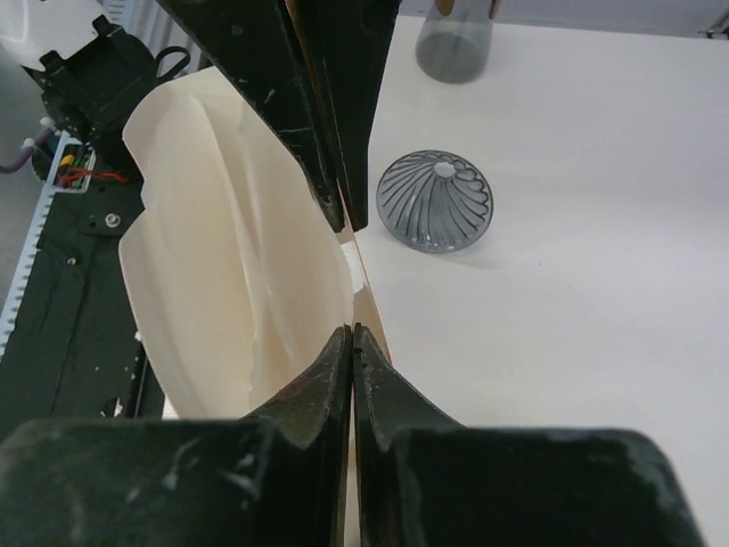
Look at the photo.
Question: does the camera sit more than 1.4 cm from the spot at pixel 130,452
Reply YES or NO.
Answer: YES

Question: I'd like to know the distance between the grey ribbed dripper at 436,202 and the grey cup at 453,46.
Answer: Around 19.9 cm

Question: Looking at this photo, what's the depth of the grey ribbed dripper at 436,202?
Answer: Around 46.2 cm

